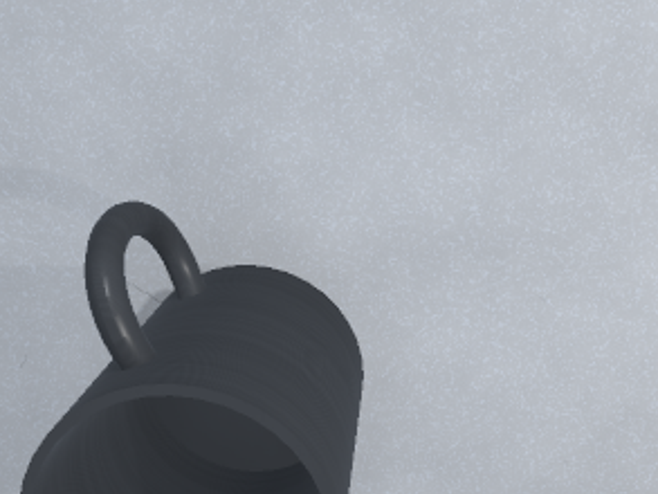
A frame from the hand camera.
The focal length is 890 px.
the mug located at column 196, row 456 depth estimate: 326 millimeters
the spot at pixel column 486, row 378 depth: 315 millimeters
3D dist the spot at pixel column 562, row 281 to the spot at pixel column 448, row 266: 40 millimeters
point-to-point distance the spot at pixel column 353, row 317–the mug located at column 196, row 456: 79 millimeters
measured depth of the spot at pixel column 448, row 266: 306 millimeters
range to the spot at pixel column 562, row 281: 304 millimeters
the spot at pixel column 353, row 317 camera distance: 314 millimeters
